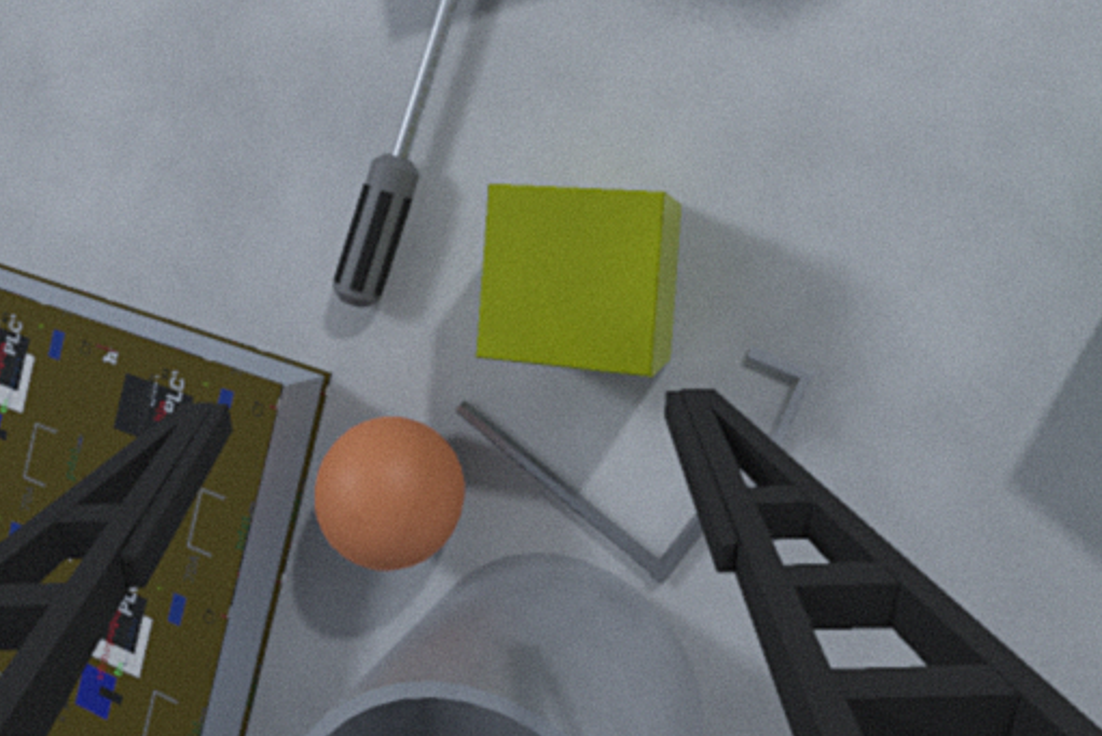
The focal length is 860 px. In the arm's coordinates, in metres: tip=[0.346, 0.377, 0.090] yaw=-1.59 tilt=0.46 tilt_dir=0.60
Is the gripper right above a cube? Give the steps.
Cube: pixel (579, 277)
Going straight down, the gripper lands at: (569, 355)
Gap right in the picture: about 0.003 m
Gap up in the picture: about 0.017 m
Picture right, in the arm's axes = (cos(yaw), sin(yaw)) = (cos(-1.59), sin(-1.59)) = (-0.019, -1.000)
Picture up, in the arm's axes = (-sin(yaw), cos(yaw)) = (1.000, -0.019)
Move = gap right * picture right + gap up * picture up = 0.003 * (-0.019, -1.000) + 0.017 * (1.000, -0.019) = (0.017, -0.003) m
Target = tip + move = (0.346, 0.377) + (0.017, -0.003) = (0.363, 0.374) m
Distance to move = sqrt(0.017^2 + (-0.003)^2) = 0.017 m
Lined up (within 0.02 m)? 0.017 < 0.02, so yes
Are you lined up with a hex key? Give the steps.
Hex key: pixel (583, 506)
Going straight down, the gripper lands at: (569, 355)
Gap right in the picture: about -0.006 m
Gap up in the picture: about -0.044 m
Picture right, in the arm's axes = (cos(yaw), sin(yaw)) = (cos(-1.59), sin(-1.59)) = (-0.019, -1.000)
Picture up, in the arm's axes = (-sin(yaw), cos(yaw)) = (1.000, -0.019)
Move = gap right * picture right + gap up * picture up = -0.006 * (-0.019, -1.000) + (-0.044) * (1.000, -0.019) = (-0.044, 0.007) m
Target = tip + move = (0.346, 0.377) + (-0.044, 0.007) = (0.302, 0.384) m
Distance to move = sqrt((-0.044)^2 + 0.007^2) = 0.045 m
Lined up (within 0.02 m)? 0.045 >= 0.02, so no
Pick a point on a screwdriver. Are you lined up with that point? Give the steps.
Screwdriver: pixel (397, 171)
Going straight down, the gripper lands at: (569, 355)
Gap right in the picture: about -0.054 m
Gap up in the picture: about 0.048 m
Picture right, in the arm's axes = (cos(yaw), sin(yaw)) = (cos(-1.59), sin(-1.59)) = (-0.019, -1.000)
Picture up, in the arm's axes = (-sin(yaw), cos(yaw)) = (1.000, -0.019)
Move = gap right * picture right + gap up * picture up = -0.054 * (-0.019, -1.000) + 0.048 * (1.000, -0.019) = (0.049, 0.053) m
Target = tip + move = (0.346, 0.377) + (0.049, 0.053) = (0.395, 0.430) m
Distance to move = sqrt(0.049^2 + 0.053^2) = 0.072 m
Lined up (within 0.02 m)? 0.072 >= 0.02, so no
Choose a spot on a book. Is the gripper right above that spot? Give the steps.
Book: pixel (24, 424)
Going straight down, the gripper lands at: (569, 355)
Gap right in the picture: about -0.171 m
Gap up in the picture: about -0.022 m
Picture right, in the arm's axes = (cos(yaw), sin(yaw)) = (cos(-1.59), sin(-1.59)) = (-0.019, -1.000)
Picture up, in the arm's axes = (-sin(yaw), cos(yaw)) = (1.000, -0.019)
Move = gap right * picture right + gap up * picture up = -0.171 * (-0.019, -1.000) + (-0.022) * (1.000, -0.019) = (-0.019, 0.171) m
Target = tip + move = (0.346, 0.377) + (-0.019, 0.171) = (0.327, 0.548) m
Distance to move = sqrt((-0.019)^2 + 0.171^2) = 0.172 m
Lined up (within 0.02 m)? 0.172 >= 0.02, so no
